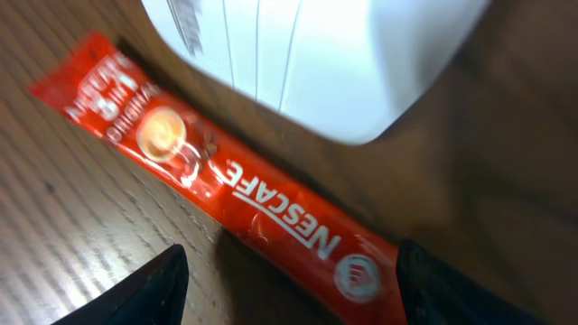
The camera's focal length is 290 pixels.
Prompt: What's the distance between the gripper's fingertips and the red packet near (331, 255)? (Unit: centimetres) Roughly is fine. Reply in plain English.
Response: The Euclidean distance from the gripper fingertips to the red packet is 2 cm.

